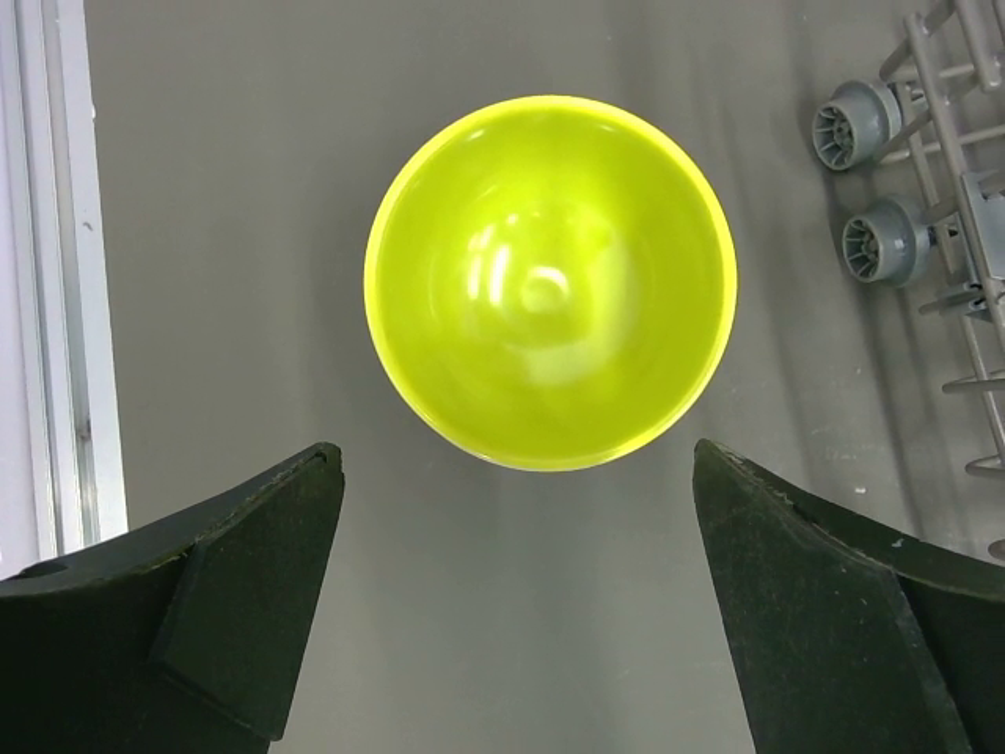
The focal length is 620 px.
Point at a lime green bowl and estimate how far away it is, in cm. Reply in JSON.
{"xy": [550, 278], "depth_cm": 23.0}
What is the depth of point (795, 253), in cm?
25.6
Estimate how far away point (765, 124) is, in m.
0.260
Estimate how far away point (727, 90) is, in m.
0.261
